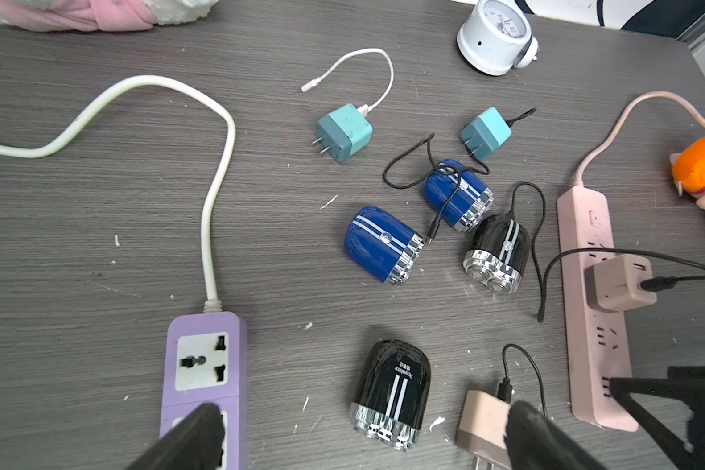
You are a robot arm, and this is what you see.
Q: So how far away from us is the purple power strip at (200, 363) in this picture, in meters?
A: roughly 0.209 meters
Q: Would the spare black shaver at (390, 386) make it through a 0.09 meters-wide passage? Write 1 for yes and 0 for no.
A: 1
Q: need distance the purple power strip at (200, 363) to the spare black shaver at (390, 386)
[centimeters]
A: roughly 13.8 centimeters
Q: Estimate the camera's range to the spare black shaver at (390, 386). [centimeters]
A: roughly 22.6 centimeters
